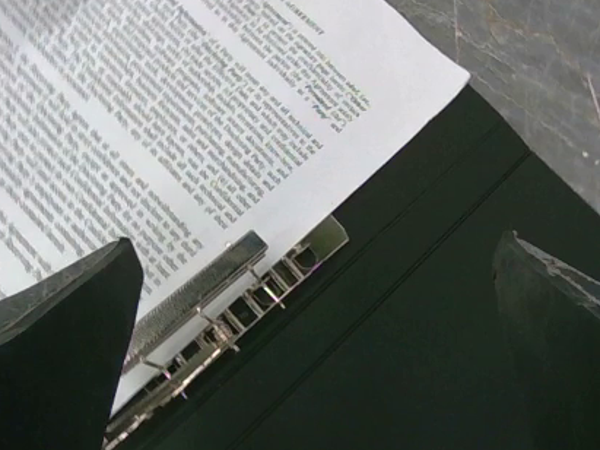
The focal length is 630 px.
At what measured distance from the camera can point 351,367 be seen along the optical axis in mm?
248

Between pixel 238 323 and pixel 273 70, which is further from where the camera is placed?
pixel 273 70

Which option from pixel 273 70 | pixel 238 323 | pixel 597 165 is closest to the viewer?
pixel 238 323

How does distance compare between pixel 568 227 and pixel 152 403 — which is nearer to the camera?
pixel 152 403

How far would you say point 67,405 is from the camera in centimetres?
11.1

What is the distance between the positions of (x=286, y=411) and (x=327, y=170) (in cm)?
10.0

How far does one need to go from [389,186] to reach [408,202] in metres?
0.011

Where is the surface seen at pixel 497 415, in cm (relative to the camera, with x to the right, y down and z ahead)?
(7.9, 7.6, 25.3)

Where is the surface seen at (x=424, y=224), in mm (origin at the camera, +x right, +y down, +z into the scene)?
(54, -1, 275)

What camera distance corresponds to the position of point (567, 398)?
107mm

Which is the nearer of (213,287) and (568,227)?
(213,287)

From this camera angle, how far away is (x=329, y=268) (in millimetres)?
260

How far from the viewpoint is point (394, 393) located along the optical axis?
24.8 cm

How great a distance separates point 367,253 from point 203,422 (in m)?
0.092

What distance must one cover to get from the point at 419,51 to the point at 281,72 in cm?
7.2

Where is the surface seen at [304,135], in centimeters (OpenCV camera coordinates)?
(0.2, -4.0, 27.7)

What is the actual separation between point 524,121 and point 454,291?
0.100m

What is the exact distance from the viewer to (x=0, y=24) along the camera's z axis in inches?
10.44

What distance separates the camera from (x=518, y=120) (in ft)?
1.009

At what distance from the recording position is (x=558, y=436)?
0.112 metres

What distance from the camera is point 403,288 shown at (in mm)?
263

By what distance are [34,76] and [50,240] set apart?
72mm

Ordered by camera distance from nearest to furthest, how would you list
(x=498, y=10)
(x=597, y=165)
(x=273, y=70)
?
(x=273, y=70)
(x=597, y=165)
(x=498, y=10)
